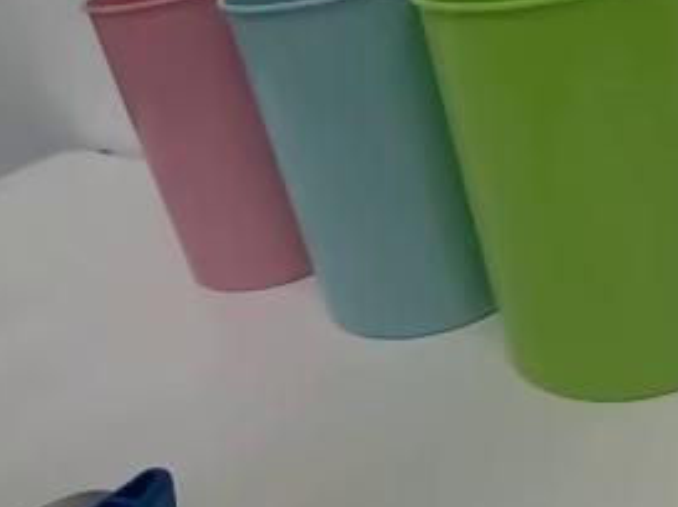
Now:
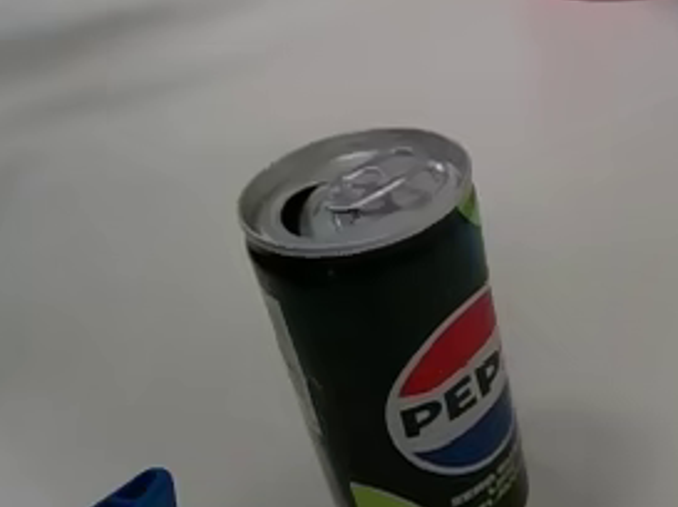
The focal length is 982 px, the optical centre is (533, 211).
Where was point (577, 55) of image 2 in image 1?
[242, 345]
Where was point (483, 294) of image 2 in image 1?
out of view
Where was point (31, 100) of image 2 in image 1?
out of view
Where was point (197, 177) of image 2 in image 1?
out of view
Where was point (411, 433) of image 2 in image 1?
out of view
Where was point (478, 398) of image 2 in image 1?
out of view
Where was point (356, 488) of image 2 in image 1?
out of view
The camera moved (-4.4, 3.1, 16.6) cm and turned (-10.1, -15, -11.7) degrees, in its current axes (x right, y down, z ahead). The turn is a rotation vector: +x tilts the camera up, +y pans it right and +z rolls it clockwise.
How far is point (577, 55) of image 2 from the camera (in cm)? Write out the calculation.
Match in image 1: (242, 345)
Lens distortion: small
With the camera's turn undone = (242, 345) rotated by (10.1, 15, 11.7) degrees = (504, 136)
Disparity in y = 136 − 55 = 81 px
Pixels from centre = 136 − 211 = -75 px
Depth = (focal length × move down − pixels from centre × move ahead) ÷ disparity = (982 × 3.1 − (-75) × 16.6) ÷ 81 = (3044.2 − (-1245)) ÷ 81 = 4289.2 ÷ 81 = 53.0 cm
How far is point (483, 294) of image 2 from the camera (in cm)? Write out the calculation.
Match in image 1: out of view, so can't triangulate
Depth by eye ≈ 22.5 cm
